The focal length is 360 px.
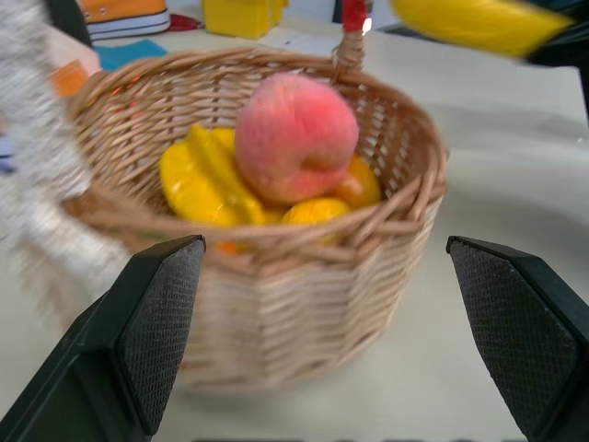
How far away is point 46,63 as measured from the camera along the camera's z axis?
0.331ft

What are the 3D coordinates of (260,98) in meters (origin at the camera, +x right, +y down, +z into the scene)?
(-0.017, -0.063, 0.185)

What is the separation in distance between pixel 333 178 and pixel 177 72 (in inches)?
4.92

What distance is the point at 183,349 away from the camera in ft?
0.281

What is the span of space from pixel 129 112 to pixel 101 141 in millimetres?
26

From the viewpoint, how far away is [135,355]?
0.063 metres

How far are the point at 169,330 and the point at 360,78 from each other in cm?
20.7

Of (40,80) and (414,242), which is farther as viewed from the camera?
(414,242)

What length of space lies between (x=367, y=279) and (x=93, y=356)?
0.108 meters

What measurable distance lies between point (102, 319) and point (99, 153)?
0.179 metres

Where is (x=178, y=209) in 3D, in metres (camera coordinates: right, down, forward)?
(-0.070, -0.007, 0.220)

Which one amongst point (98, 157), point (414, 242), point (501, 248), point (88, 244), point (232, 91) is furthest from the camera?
point (232, 91)

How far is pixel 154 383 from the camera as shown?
0.069 metres

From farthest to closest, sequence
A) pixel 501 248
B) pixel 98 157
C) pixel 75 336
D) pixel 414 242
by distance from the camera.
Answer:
pixel 98 157 → pixel 414 242 → pixel 501 248 → pixel 75 336

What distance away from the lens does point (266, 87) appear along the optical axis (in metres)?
0.187

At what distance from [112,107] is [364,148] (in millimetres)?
161

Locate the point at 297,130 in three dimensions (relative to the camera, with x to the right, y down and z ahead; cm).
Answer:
(0.2, -4.5, 18.1)

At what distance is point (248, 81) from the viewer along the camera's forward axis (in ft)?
0.856

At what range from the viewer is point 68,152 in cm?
11.6

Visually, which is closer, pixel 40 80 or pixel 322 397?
pixel 40 80

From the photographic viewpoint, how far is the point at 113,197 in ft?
0.415

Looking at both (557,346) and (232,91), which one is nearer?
(557,346)

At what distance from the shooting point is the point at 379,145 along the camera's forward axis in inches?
9.38
